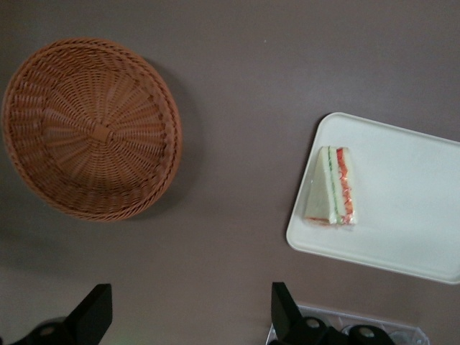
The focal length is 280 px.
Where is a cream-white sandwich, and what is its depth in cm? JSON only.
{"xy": [331, 200], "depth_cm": 43.6}
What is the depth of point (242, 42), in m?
0.465
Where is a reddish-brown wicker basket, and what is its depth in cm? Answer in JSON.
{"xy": [93, 131], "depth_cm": 48.4}
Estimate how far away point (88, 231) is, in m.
0.544
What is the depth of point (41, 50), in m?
0.420
